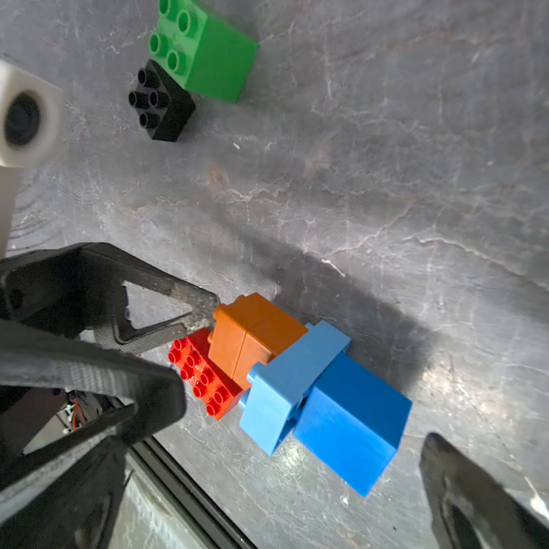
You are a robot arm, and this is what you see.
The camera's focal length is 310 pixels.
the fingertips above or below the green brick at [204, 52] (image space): below
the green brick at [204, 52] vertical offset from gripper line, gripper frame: 11.0 centimeters up
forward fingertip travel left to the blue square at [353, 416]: 2.5 centimeters
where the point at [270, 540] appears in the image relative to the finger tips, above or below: below
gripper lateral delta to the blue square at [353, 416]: 3.2 centimeters right
